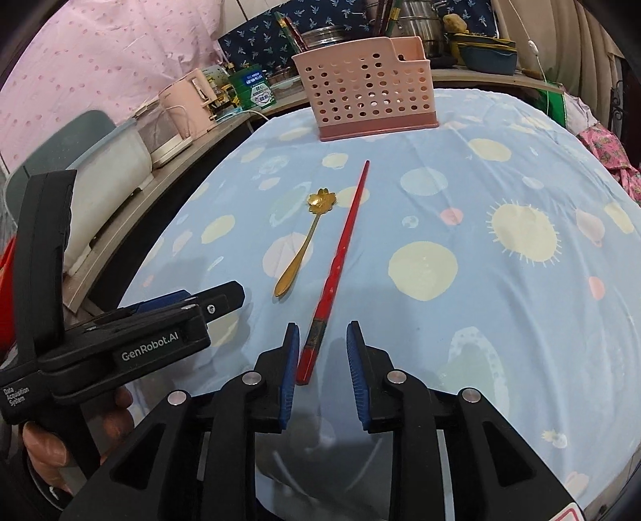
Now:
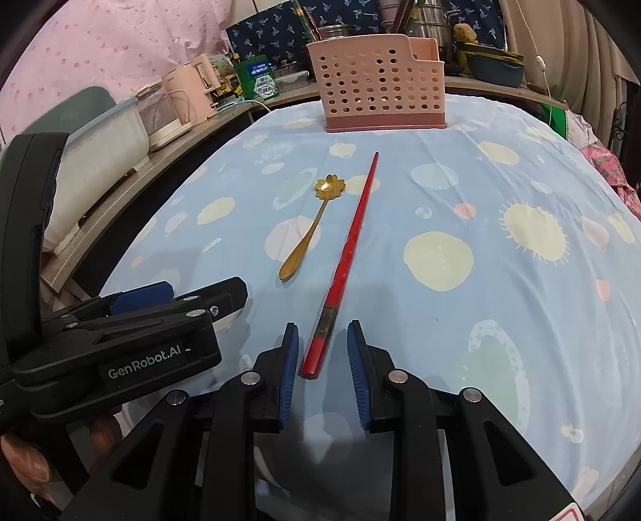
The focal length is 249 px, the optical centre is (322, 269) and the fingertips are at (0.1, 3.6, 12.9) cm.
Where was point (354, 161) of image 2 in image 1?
[346, 172]
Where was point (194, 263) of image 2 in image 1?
[200, 282]
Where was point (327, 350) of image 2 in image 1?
[317, 359]
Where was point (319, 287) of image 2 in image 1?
[310, 302]
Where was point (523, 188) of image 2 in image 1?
[514, 186]
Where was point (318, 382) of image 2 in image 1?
[311, 386]
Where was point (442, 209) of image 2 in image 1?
[428, 216]
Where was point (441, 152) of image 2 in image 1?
[430, 155]
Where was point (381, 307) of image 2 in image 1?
[367, 319]
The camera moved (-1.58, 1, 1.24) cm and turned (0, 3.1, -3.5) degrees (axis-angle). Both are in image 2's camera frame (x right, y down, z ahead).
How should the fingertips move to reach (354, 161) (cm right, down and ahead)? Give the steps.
Match in image 1: (346, 172)
Lens distortion: small
With the camera's turn undone = (346, 172) rotated by (0, -3.1, 3.5) degrees = (338, 174)
Parallax in x = 338 − 354 = -16 px
Pixels from centre = 338 − 322 = 16 px
Depth = (focal length × move right − pixels from centre × move ahead) / parallax = (249 × (-1.58) − 16 × 1.24) / (-16) = (-393.42 − 19.84) / (-16) = -413.26 / (-16) = 25.8 cm
Right of the camera ≈ 3.6 cm
Down from the camera ≈ -12.0 cm
From the fingertips = (right, down, depth) − fingertips = (3.6, -12.0, 25.8) − (0.1, 3.6, 12.9) = (3.5, -15.6, 12.9) cm
Would closing now pinch that exact spot? no
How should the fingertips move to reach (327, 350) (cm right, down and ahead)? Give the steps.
Match in image 1: (317, 359)
Lens distortion: small
With the camera's turn undone = (317, 359) rotated by (0, -3.1, 3.5) degrees = (298, 358)
Parallax in x = 298 − 327 = -29 px
Pixels from centre = 298 − 322 = -24 px
Depth = (focal length × move right − pixels from centre × move ahead) / parallax = (249 × (-1.58) − (-24) × 1.24) / (-29) = (-393.42 − (-29.76)) / (-29) = -363.66 / (-29) = 12.5 cm
Right of the camera ≈ 0.3 cm
Down from the camera ≈ 4.3 cm
From the fingertips = (right, down, depth) − fingertips = (0.3, 4.3, 12.5) − (0.1, 3.6, 12.9) = (0.2, 0.7, -0.4) cm
Would closing now pinch that exact spot? yes
